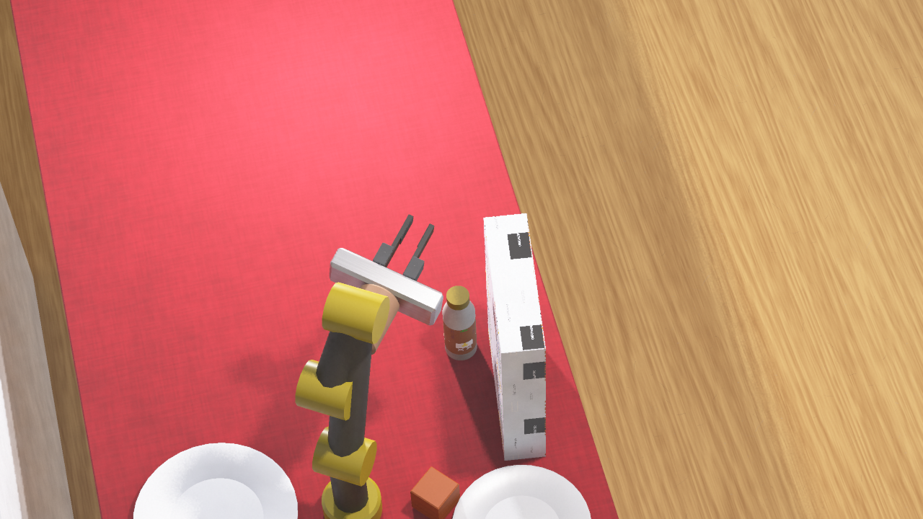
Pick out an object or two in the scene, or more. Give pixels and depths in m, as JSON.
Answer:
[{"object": "box", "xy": [515, 336], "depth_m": 2.731}]

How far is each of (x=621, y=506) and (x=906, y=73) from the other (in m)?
1.07

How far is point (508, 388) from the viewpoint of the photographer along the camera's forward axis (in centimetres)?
278.9

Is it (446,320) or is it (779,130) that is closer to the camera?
(446,320)

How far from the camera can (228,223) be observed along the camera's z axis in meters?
3.17

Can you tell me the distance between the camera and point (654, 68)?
4.31 m

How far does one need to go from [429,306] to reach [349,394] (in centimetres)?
15.5

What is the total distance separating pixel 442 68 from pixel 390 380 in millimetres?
532

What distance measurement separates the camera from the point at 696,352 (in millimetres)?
3957

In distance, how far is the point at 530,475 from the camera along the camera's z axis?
2.92m

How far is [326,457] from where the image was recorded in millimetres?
2766

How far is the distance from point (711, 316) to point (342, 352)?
146.0cm

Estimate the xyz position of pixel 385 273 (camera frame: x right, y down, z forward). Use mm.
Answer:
(-93, 17, 2774)

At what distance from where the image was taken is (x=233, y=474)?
2937 millimetres

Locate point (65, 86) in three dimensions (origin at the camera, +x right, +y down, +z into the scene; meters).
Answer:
(-0.580, -0.254, 3.311)

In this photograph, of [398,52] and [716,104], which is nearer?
[398,52]

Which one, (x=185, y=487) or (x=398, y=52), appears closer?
(x=185, y=487)

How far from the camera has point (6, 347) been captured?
331.5 centimetres
